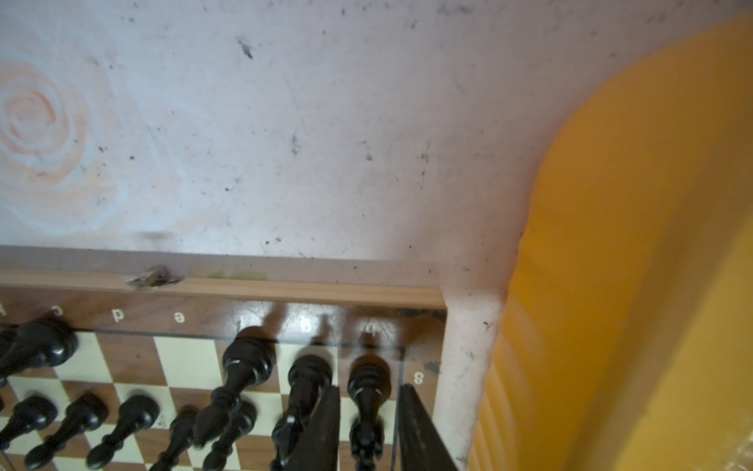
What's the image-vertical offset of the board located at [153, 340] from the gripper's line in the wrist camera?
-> up 6 mm
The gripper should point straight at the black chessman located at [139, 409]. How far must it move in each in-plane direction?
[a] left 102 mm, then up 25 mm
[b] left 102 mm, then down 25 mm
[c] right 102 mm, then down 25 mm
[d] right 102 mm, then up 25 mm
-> b
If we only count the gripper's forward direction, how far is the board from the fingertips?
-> 21 mm
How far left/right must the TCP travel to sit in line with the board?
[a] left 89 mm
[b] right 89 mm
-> a
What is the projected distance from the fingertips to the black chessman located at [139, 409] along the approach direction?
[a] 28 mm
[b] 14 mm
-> b
